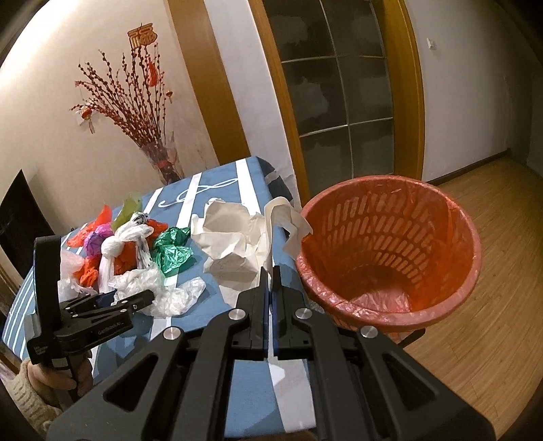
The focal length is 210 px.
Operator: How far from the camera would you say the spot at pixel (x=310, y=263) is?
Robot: Around 298 mm.
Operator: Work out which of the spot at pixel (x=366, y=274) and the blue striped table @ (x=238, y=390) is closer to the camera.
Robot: The blue striped table @ (x=238, y=390).
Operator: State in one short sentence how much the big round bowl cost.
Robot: I can't tell the bowl's price from the photo.
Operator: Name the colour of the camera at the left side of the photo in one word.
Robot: Black
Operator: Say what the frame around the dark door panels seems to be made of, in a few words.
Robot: Wood
